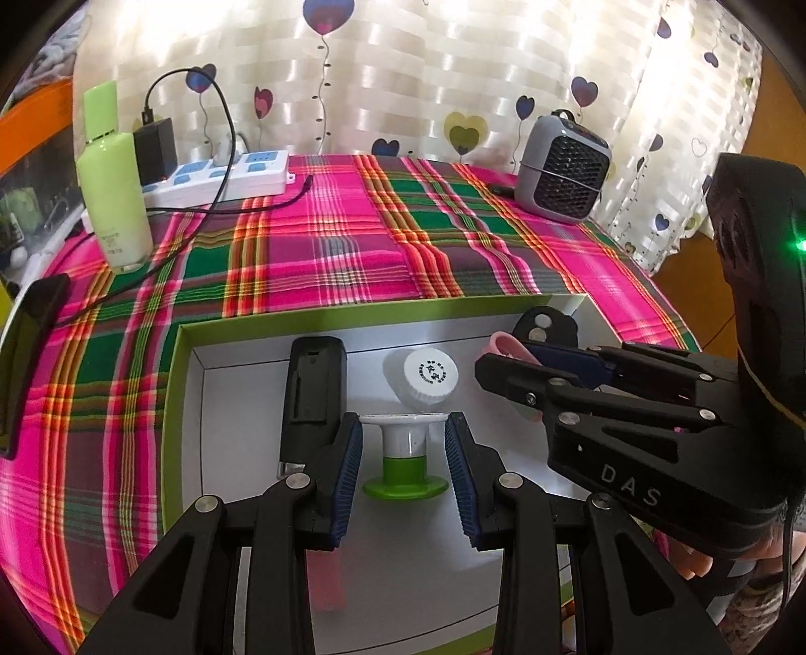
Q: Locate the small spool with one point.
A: (406,456)
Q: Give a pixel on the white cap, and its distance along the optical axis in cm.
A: (431,376), 13.9 centimeters
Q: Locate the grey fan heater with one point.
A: (562,169)
